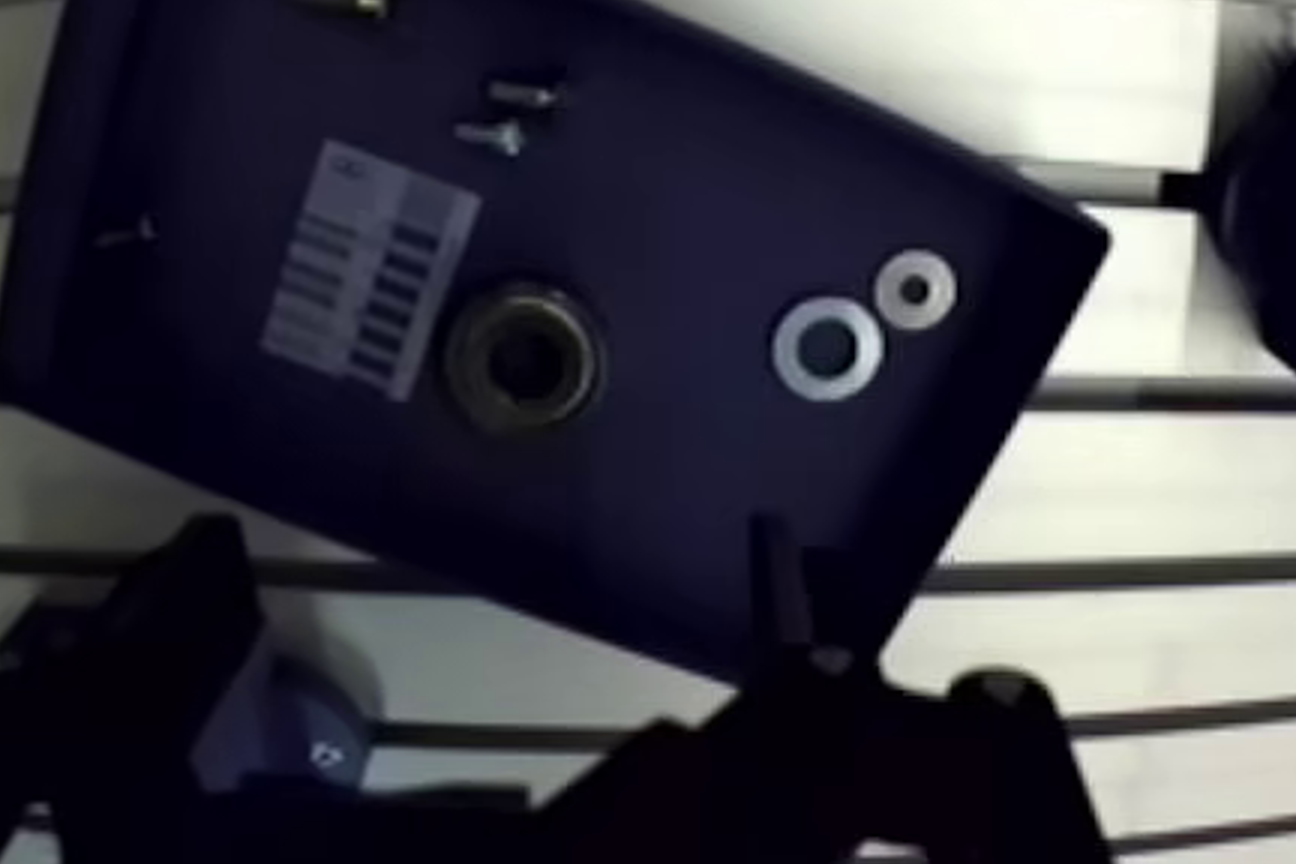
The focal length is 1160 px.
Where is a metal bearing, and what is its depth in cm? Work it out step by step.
Pixel: (826, 310)
Edge pixels: (772, 349), (883, 349)
Span in the image = 883 - 772 = 111 px
Actual span ≈ 2.4 cm
Depth = focal length * actual span / span in the image = 1160 * 2.4 / 111 = 25.1 cm
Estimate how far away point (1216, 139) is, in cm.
23.7
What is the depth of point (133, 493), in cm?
26.6
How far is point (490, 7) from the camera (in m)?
0.217
